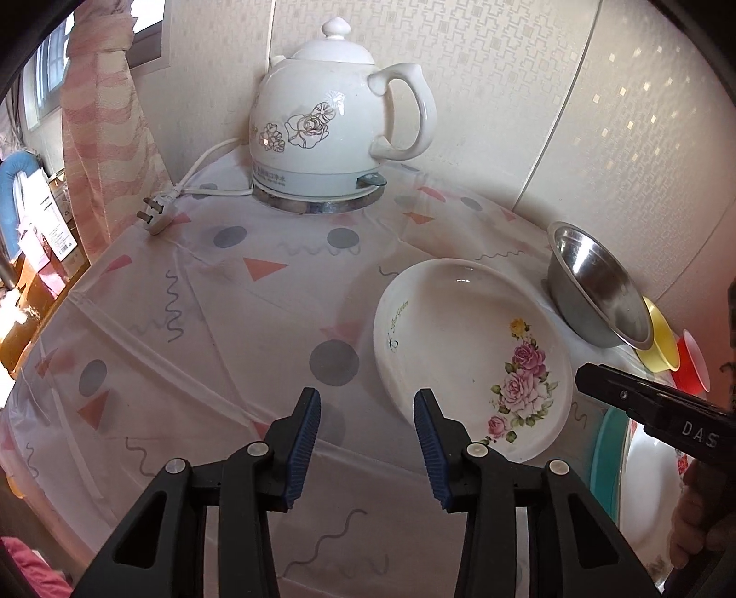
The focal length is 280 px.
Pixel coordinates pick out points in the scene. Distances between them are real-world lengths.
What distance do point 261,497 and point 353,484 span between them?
0.084 metres

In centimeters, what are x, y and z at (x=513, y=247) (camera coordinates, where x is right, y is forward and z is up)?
(17.1, 28.9, 8.6)

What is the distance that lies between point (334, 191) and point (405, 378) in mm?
182

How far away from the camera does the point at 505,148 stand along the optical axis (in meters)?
0.285

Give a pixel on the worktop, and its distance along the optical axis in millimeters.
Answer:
(207,322), 171 millimeters

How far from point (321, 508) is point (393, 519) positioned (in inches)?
1.52

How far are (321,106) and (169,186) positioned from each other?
15.37 inches

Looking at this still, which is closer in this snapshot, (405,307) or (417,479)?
(417,479)

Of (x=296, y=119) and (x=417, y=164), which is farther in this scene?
(x=417, y=164)

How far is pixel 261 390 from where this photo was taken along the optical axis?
153 mm

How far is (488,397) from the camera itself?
0.567ft

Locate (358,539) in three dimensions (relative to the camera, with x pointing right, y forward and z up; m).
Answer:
(-0.004, 0.115, -0.113)

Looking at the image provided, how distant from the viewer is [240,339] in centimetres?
16.9

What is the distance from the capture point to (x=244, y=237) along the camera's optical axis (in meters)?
0.223

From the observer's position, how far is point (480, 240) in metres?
0.280

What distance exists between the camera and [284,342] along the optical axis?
0.174 metres

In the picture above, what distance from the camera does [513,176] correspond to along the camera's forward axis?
12.30 inches

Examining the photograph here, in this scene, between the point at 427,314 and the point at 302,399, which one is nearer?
the point at 302,399
